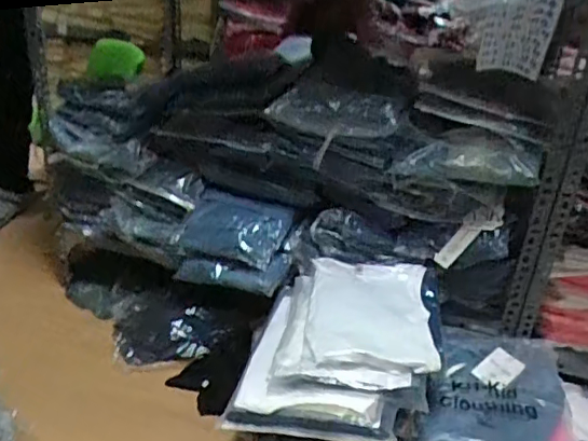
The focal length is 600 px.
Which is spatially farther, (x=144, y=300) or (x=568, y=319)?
(x=144, y=300)

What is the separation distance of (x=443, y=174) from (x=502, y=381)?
0.361 meters

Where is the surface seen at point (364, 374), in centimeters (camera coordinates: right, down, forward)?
(10.6, 23.3, 91.0)

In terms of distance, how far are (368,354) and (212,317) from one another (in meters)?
0.391

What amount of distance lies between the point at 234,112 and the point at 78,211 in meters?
0.436

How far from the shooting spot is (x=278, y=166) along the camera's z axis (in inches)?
46.60

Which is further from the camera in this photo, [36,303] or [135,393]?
[36,303]

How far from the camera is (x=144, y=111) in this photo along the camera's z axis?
3.929 feet

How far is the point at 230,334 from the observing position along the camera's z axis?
119.8 centimetres

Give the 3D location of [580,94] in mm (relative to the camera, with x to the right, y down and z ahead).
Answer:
(484, -213, 1018)

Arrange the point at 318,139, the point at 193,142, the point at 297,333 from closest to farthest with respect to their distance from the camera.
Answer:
the point at 297,333
the point at 318,139
the point at 193,142

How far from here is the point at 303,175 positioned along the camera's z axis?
3.849 ft

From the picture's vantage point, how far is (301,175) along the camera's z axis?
1179 mm

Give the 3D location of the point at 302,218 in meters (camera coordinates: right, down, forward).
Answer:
(0.017, -0.004, 1.152)

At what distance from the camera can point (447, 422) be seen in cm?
94.1

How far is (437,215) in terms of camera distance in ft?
3.540

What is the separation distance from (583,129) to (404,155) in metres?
0.292

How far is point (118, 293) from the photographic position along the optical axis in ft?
4.335

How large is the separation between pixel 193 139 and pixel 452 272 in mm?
562

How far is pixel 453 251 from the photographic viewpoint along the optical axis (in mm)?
1068

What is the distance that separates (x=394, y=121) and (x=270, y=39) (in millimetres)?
1037

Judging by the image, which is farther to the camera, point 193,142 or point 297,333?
point 193,142

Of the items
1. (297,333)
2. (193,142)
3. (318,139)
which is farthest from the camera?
(193,142)
